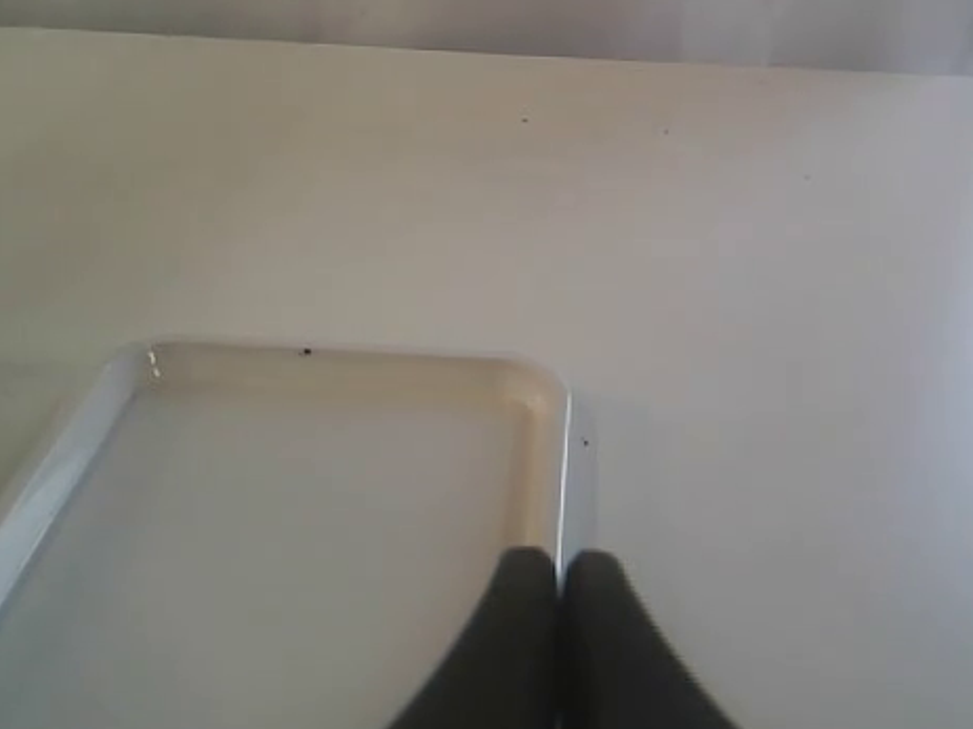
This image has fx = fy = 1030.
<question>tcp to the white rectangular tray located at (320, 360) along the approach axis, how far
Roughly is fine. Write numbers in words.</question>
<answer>Twenty-nine centimetres.</answer>
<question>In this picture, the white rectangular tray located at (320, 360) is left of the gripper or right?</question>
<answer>Left.</answer>
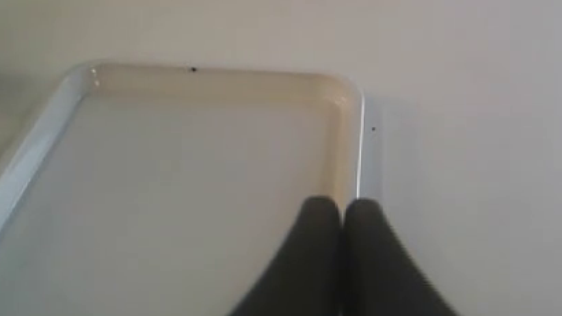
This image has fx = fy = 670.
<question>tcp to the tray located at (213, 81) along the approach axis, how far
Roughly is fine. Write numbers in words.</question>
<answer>Twenty-nine centimetres.</answer>
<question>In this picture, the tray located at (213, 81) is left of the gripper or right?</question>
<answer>Left.</answer>
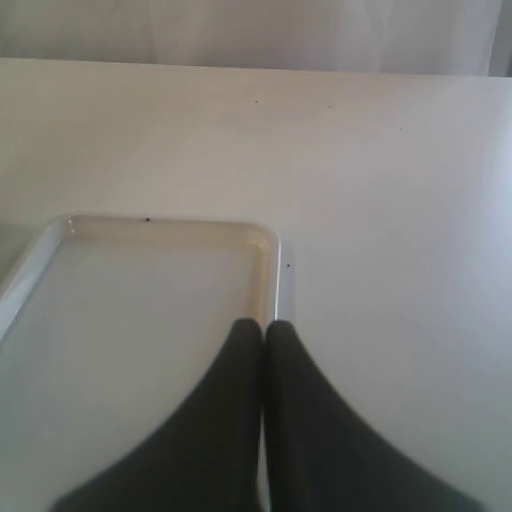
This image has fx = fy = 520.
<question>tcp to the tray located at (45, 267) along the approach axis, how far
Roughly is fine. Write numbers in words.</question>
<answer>Twenty-six centimetres.</answer>
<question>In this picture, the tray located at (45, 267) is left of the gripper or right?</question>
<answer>Left.</answer>
